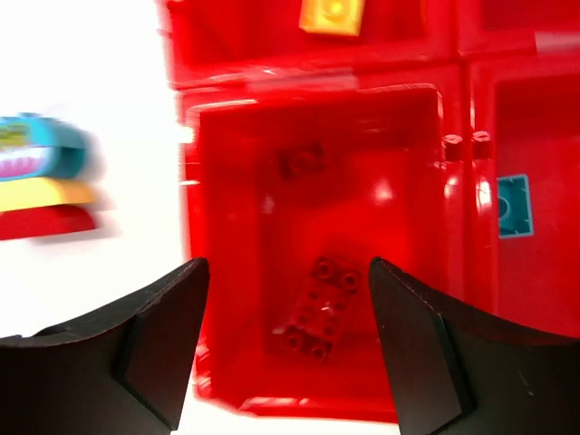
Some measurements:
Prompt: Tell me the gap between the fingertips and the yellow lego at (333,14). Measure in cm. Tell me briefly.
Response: About 14.9 cm from the yellow lego at (333,14).

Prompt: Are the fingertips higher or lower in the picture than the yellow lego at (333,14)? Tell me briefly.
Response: The fingertips are lower in the picture.

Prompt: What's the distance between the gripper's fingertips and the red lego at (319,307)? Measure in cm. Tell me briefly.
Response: 7.5 cm, roughly.

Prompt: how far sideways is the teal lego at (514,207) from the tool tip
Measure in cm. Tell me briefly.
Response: Maybe 11.8 cm to the right.

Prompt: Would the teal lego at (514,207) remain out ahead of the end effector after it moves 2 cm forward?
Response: yes

